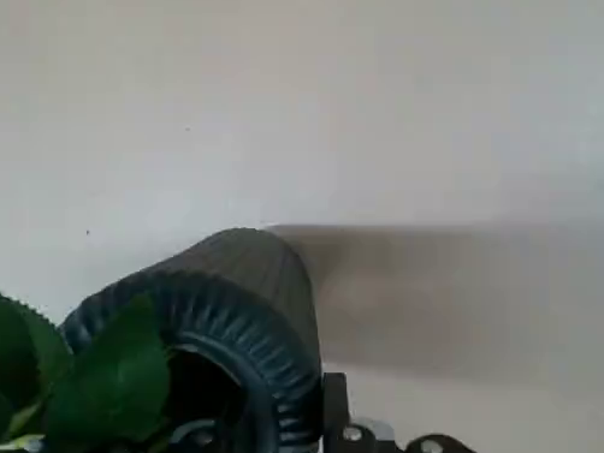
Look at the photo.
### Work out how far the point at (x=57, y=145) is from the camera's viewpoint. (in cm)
roughly 43 centimetres

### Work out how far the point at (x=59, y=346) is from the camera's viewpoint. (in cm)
roughly 12 centimetres

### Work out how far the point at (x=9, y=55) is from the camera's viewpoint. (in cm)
roughly 45 centimetres

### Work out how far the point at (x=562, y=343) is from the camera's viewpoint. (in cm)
roughly 26 centimetres

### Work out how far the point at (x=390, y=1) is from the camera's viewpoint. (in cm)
roughly 29 centimetres

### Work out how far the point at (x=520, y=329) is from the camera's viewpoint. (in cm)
roughly 27 centimetres

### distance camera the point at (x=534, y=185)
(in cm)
roughly 27 centimetres

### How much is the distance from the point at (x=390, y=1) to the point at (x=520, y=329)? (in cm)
roughly 22 centimetres

